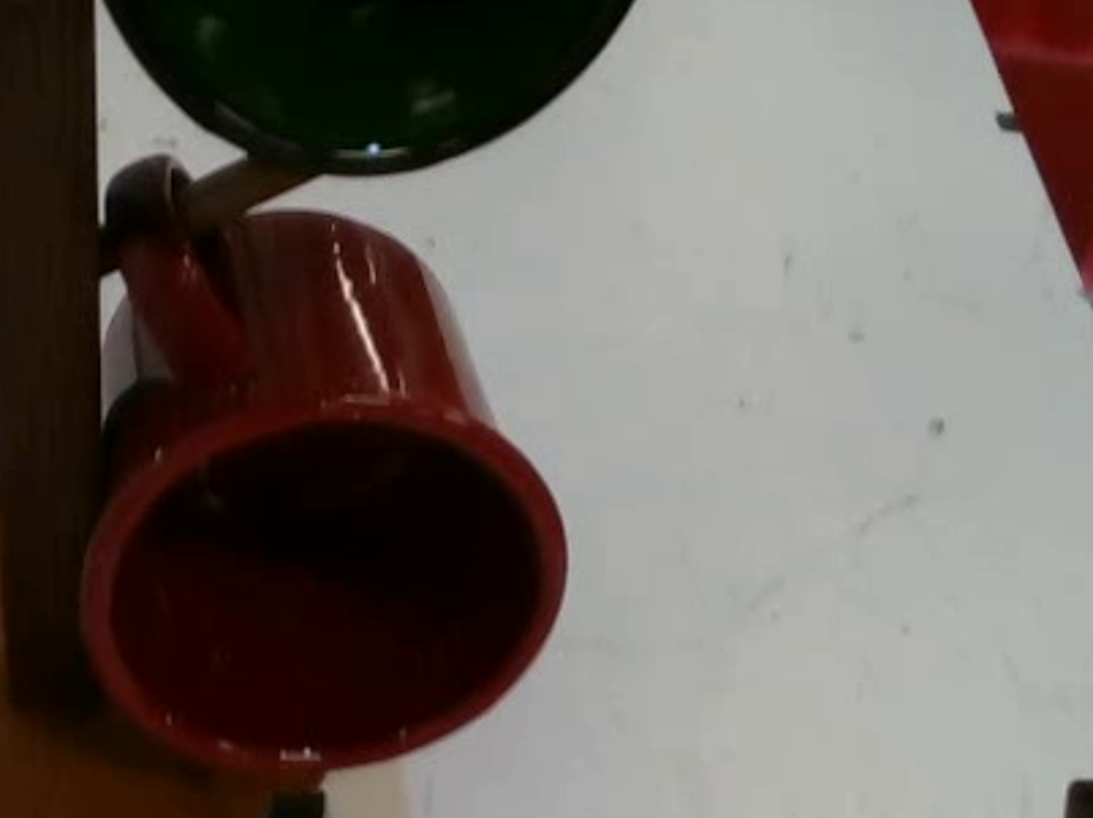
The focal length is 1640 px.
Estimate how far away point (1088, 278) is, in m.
1.055
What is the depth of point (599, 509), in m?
0.494
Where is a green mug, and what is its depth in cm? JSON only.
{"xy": [343, 36], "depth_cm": 29.7}
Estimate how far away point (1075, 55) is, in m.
0.940
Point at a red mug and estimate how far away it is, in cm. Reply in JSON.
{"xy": [324, 553], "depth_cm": 41.9}
